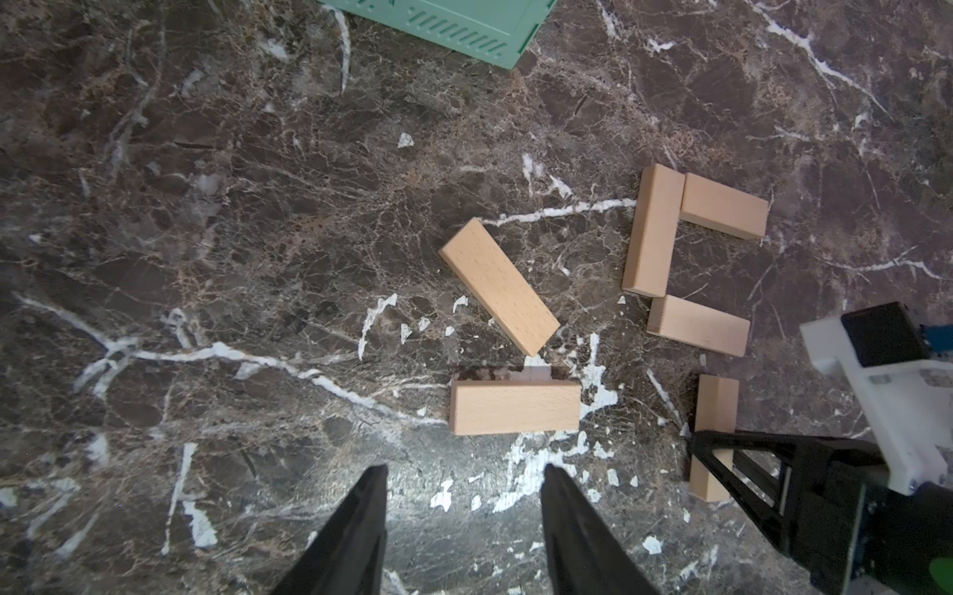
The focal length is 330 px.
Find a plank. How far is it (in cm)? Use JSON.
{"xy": [471, 253], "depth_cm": 20.8}
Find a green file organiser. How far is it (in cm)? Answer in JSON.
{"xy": [488, 29], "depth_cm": 19.6}
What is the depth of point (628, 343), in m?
0.258
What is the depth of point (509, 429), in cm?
21.6
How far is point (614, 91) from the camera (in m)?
0.251
